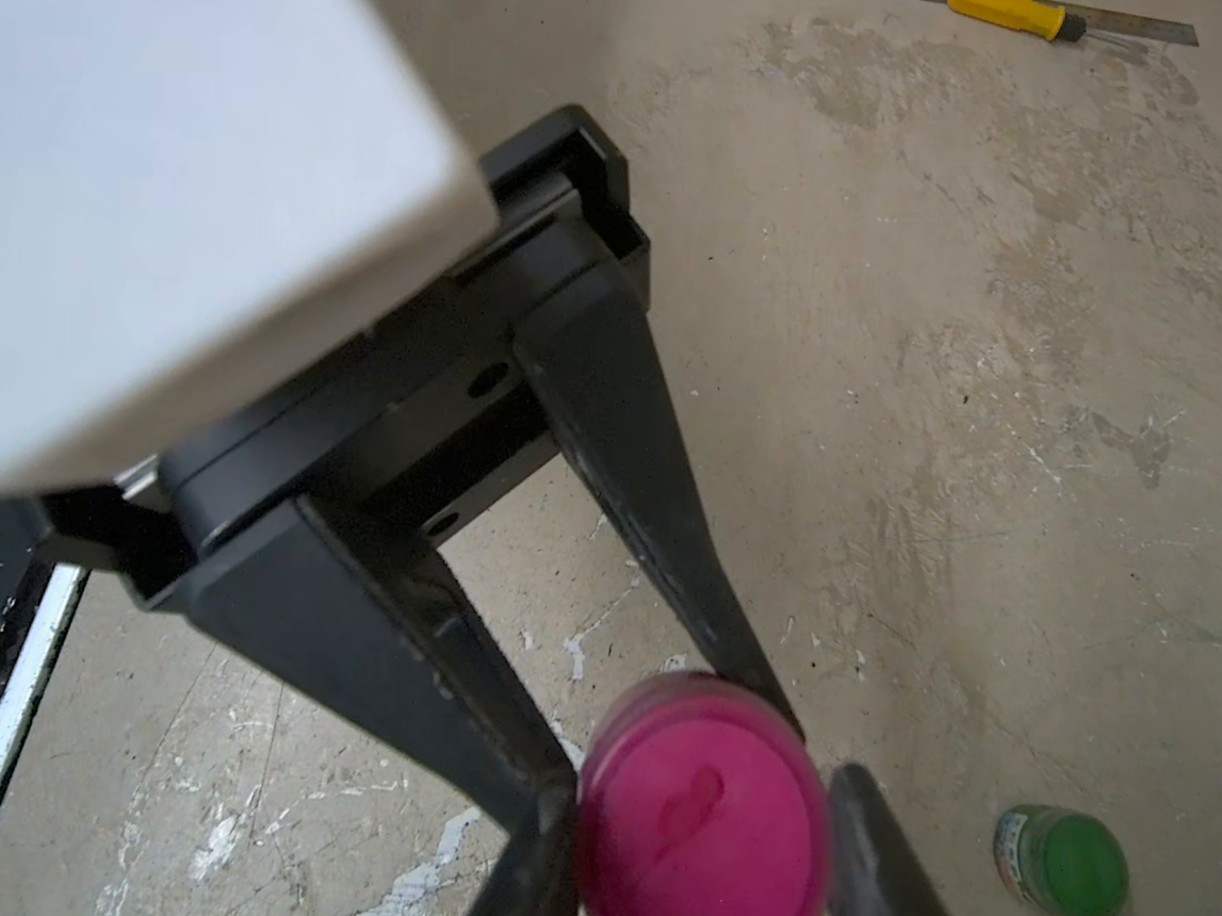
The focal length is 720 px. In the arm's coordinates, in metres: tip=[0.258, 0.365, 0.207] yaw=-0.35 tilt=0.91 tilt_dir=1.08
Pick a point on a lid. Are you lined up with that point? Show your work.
Lid: pixel (700, 838)
Going straight down, the gripper lands at: (699, 811)
Offset right in the picture ≈ -0.001 m
Offset up in the picture ≈ -0.003 m
Picture right, in the arm's axes = (cos(yaw), sin(yaw)) = (cos(-0.35), sin(-0.35)) = (0.939, -0.343)
Picture up, in the arm's axes = (-sin(yaw), cos(yaw)) = (0.343, 0.939)
Move = offset right × picture right + offset up × picture up = -0.001 × (0.939, -0.343) + (-0.003) × (0.343, 0.939) = (-0.002, -0.002) m
Goal = tip + move = (0.258, 0.365) + (-0.002, -0.002) = (0.256, 0.363) m
Length of the move = √((-0.002)² + (-0.002)²) = 0.003 m
Lined up (within 0.02 m)? 0.003 < 0.02, so yes
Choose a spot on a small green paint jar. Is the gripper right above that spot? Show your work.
Small green paint jar: pixel (1070, 860)
Going straight down, the gripper lands at: (699, 811)
Offset right in the picture ≈ 0.163 m
Offset up in the picture ≈ -0.023 m
Picture right, in the arm's axes = (cos(yaw), sin(yaw)) = (cos(-0.35), sin(-0.35)) = (0.939, -0.343)
Picture up, in the arm's axes = (-sin(yaw), cos(yaw)) = (0.343, 0.939)
Move = offset right × picture right + offset up × picture up = 0.163 × (0.939, -0.343) + (-0.023) × (0.343, 0.939) = (0.145, -0.078) m
Goal = tip + move = (0.258, 0.365) + (0.145, -0.078) = (0.403, 0.287) m
Length of the move = √(0.145² + (-0.078)²) = 0.165 m
Lined up (within 0.02 m)? 0.165 ≥ 0.02, so no
